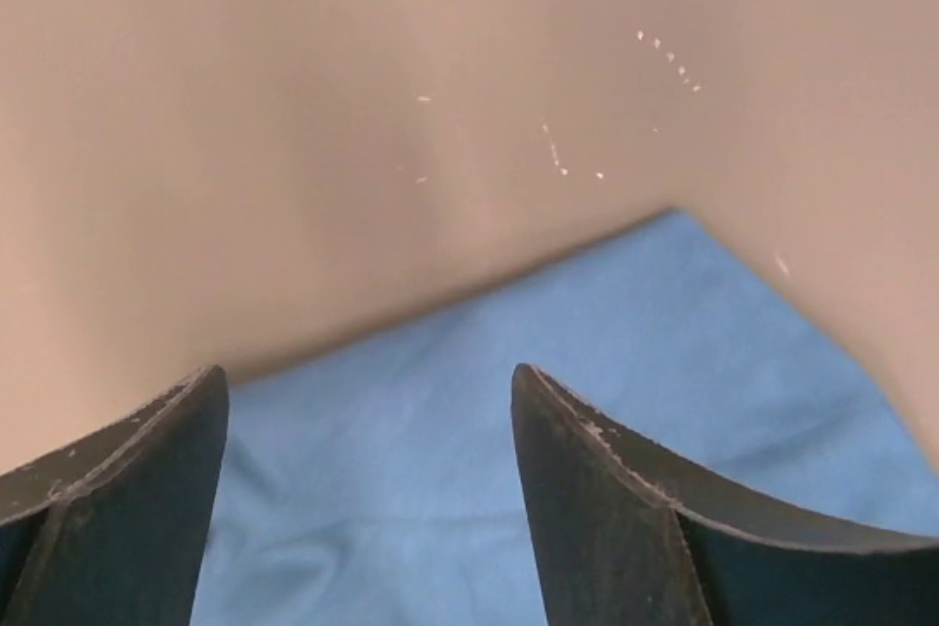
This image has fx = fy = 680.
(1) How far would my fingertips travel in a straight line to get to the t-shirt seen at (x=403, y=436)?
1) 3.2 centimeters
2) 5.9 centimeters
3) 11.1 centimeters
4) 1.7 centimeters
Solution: 3
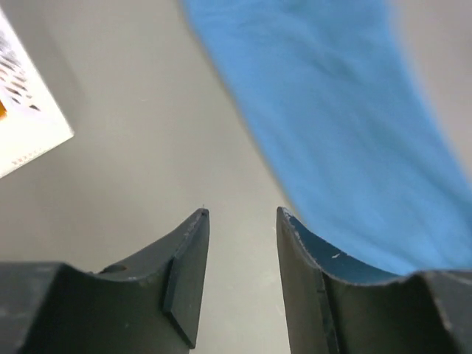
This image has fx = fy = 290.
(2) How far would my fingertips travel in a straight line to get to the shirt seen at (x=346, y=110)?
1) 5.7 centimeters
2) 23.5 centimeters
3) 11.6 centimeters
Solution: 2
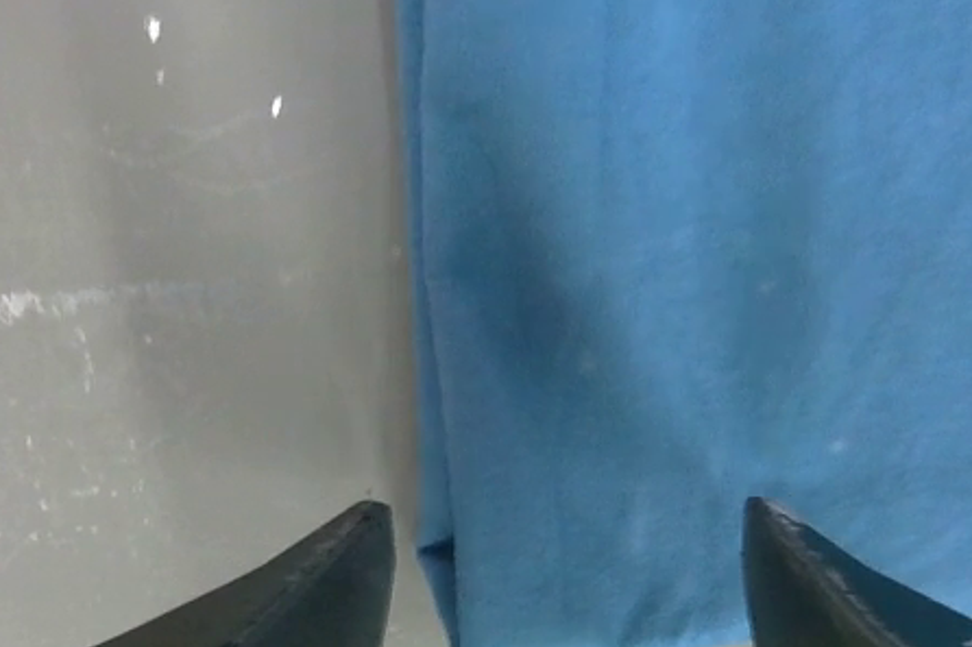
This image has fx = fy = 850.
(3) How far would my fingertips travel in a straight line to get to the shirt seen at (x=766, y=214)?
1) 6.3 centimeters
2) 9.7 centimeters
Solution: 1
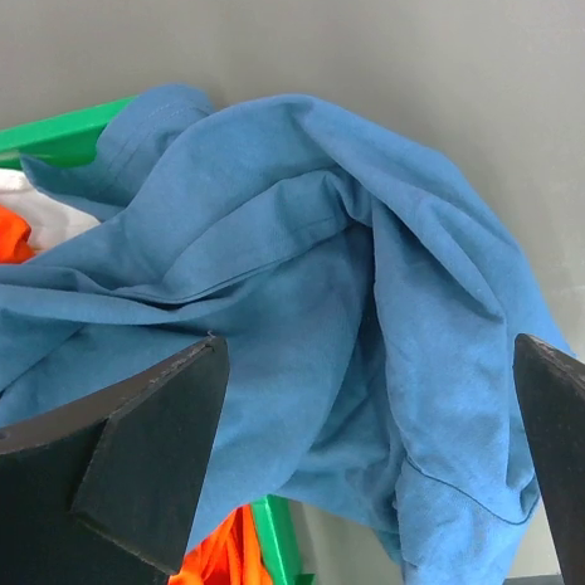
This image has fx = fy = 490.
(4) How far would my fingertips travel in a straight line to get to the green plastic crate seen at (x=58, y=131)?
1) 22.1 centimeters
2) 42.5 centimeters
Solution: 1
